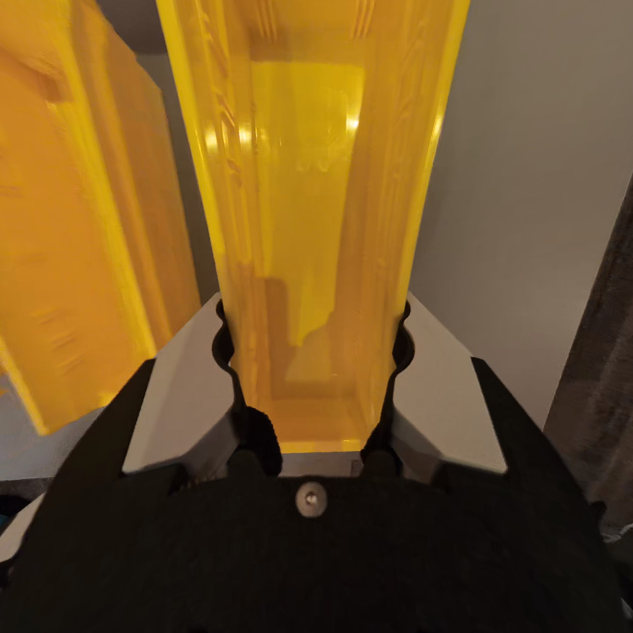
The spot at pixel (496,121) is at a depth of 25.9 centimetres.
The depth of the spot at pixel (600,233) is 30.2 centimetres.
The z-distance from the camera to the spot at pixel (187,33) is 8.8 centimetres.
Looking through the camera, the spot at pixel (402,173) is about 11.9 centimetres away.
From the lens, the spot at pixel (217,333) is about 9.8 centimetres away.
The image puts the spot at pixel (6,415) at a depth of 35.3 centimetres.
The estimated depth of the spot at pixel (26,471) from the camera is 39.0 centimetres.
